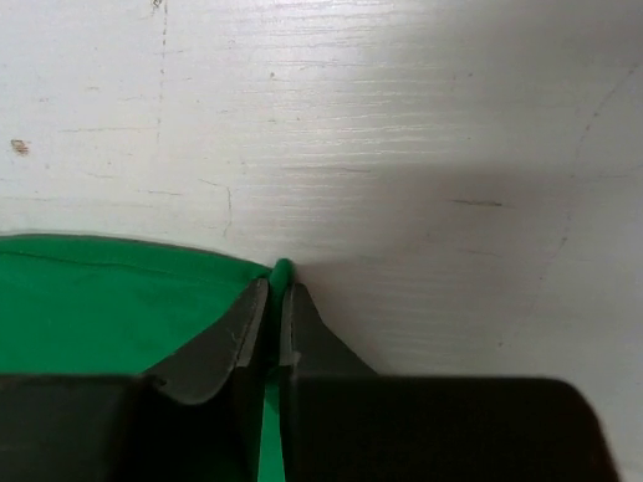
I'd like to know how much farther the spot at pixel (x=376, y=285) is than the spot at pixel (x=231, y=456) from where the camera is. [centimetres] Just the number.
7

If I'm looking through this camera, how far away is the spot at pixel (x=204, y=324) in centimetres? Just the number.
17

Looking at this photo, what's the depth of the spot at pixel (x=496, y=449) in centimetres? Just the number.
3

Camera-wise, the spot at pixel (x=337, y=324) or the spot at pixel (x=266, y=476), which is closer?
spot at pixel (x=337, y=324)

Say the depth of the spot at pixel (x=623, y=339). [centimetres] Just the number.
13

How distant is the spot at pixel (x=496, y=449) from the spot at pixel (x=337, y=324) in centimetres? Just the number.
12

